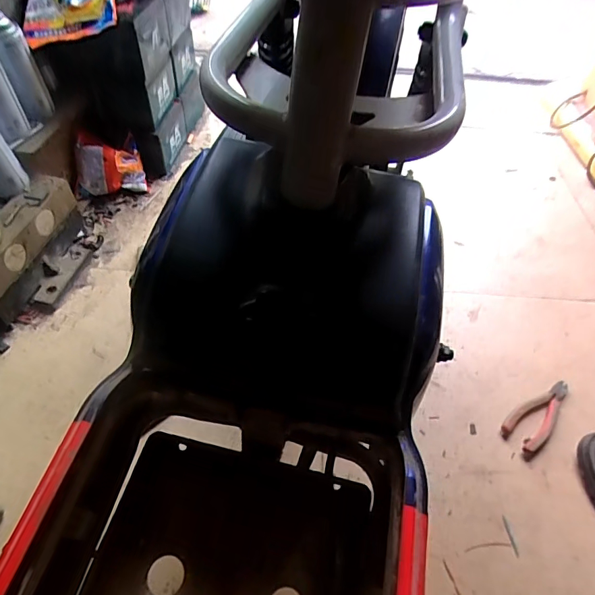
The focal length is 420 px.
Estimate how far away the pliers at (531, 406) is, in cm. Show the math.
Edges: (559, 381), (506, 440)
Physical span across the view ≈ 11.8 cm
Apparent span = √((559 − 506)² + (440 − 381)²) = 79 px
Depth = focal length × physical span / apparent span = 420 × 11.8 / 79 = 62.7 cm
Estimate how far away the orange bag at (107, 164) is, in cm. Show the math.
Edges: (75, 165), (142, 165)
Physical span across the view ≈ 13.4 cm
Apparent span = 142 − 75 = 67 px
Depth = focal length × physical span / apparent span = 420 × 13.4 / 67 = 84.0 cm
